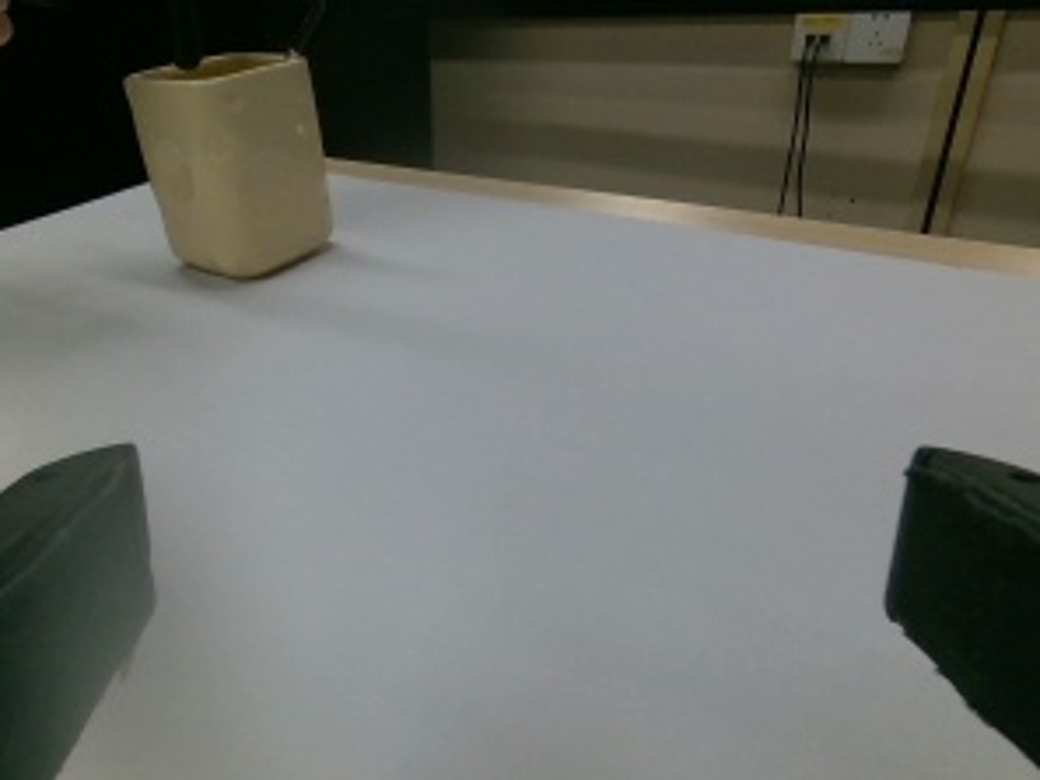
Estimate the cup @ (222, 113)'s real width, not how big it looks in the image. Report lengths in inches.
Approx. 3.8 in

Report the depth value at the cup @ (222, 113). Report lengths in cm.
Approx. 38.4 cm

